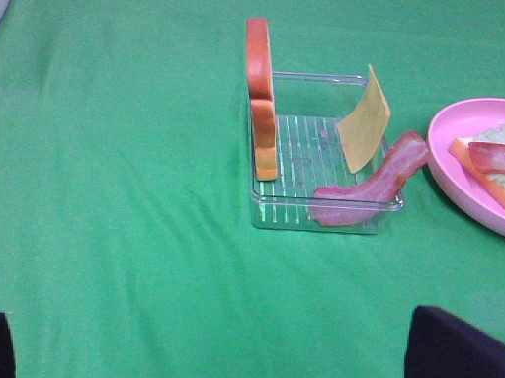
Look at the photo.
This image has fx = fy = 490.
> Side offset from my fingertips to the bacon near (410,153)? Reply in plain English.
Centering the tool tip on the bacon near (410,153) calls for a sideways translation of 18.0 centimeters right.
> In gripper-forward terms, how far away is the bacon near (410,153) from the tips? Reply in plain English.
Along the tool axis, the bacon near (410,153) sits beyond the tool tip by 31.5 centimeters.
